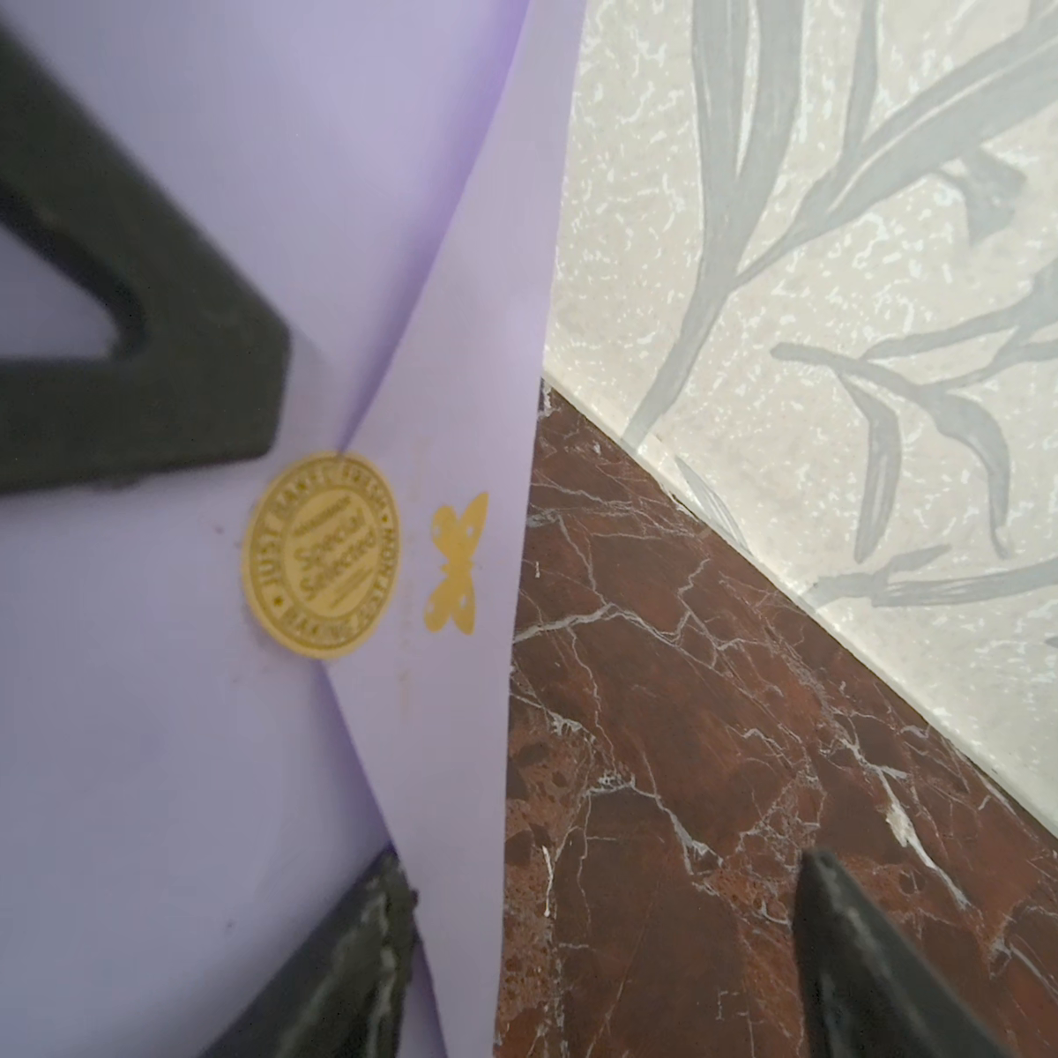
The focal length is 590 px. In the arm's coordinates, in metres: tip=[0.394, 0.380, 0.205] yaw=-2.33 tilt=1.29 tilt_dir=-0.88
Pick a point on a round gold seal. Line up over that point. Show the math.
Round gold seal: at (322, 555)
Going straight down, the gripper lands at: (405, 1051)
Offset right in the image ≈ -0.052 m
Offset up in the image ≈ 0.020 m
Image right, in the arm's axes = (cos(yaw), sin(yaw)) = (cos(-2.33), sin(-2.33)) = (-0.688, -0.725)
Image up, in the arm's axes = (-sin(yaw), cos(yaw)) = (0.725, -0.688)
Move = offset right × image right + offset up × image up = -0.052 × (-0.688, -0.725) + 0.020 × (0.725, -0.688) = (0.050, 0.024) m
New position = tip + move = (0.394, 0.380) + (0.050, 0.024) = (0.444, 0.404) m
Distance to move = √(0.050² + 0.024²) = 0.055 m
Already lined up (within 0.02 m)? 0.055 ≥ 0.02, so no
